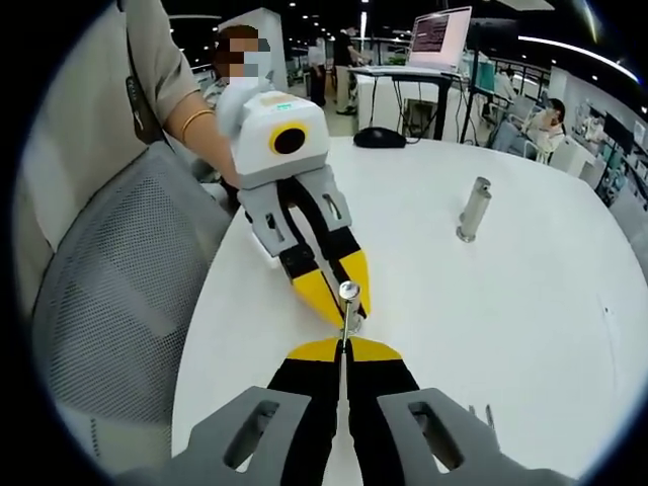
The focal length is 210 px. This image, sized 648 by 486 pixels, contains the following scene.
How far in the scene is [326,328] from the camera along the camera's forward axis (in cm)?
17.3

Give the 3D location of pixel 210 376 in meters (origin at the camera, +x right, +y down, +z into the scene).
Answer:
(-0.113, 0.117, 0.141)

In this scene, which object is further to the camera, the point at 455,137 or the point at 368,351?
the point at 455,137

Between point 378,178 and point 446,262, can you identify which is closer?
point 446,262

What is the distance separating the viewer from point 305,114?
0.326ft

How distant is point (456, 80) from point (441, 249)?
1.579 feet

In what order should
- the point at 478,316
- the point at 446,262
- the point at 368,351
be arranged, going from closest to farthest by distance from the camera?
1. the point at 368,351
2. the point at 478,316
3. the point at 446,262

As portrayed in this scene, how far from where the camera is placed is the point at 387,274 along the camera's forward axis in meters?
0.206

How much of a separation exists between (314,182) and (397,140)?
318 mm

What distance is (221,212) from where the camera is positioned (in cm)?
27.6

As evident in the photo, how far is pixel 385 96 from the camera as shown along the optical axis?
1.553 metres

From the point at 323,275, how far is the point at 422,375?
11.4 cm

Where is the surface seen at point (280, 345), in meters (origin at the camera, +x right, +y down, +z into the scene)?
(-0.047, 0.085, 0.164)

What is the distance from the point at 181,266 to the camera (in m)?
0.219

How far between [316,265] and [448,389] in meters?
0.146

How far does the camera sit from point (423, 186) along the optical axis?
30.4 centimetres

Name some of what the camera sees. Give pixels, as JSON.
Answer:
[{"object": "cotter pin", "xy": [346, 326]}]

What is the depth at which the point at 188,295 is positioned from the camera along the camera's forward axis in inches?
8.79
